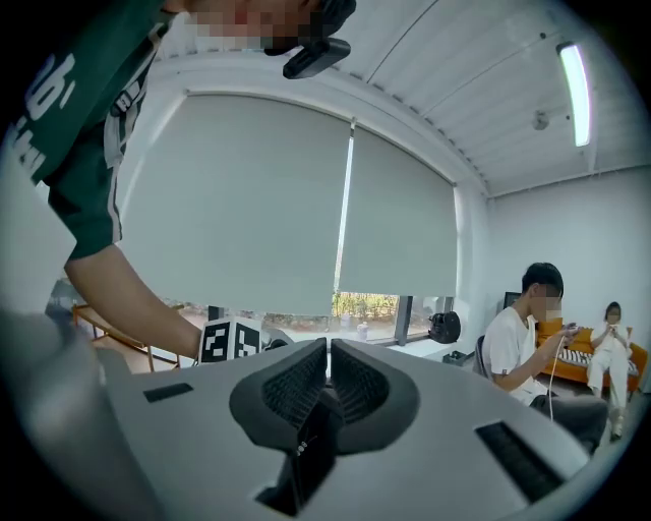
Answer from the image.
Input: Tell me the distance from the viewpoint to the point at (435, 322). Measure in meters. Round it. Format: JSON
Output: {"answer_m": 1.75}
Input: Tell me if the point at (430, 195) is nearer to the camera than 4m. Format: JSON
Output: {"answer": true}
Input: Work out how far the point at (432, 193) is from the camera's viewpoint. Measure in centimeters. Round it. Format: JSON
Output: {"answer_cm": 182}
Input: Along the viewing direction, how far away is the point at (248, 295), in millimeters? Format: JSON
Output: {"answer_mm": 1074}
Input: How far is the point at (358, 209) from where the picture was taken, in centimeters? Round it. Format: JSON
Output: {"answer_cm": 138}
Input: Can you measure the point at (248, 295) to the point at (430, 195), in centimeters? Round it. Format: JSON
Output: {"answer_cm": 245}
